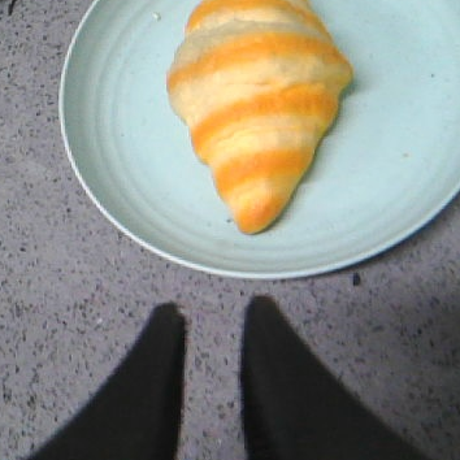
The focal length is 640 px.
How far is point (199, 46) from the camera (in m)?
0.286
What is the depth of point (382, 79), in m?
0.309
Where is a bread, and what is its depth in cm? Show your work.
Pixel: (257, 77)
Opposite edges: (186, 123), (328, 31)
Apparent size = √((328 - 186)² + (123 - 31)²) = 169 px
Physical size ≈ 7.6 cm
Depth = focal length × physical size / apparent size = 640 × 7.6 / 169 = 28.8 cm
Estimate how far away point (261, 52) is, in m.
0.270
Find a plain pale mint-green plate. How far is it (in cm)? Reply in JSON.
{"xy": [404, 143], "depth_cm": 29.3}
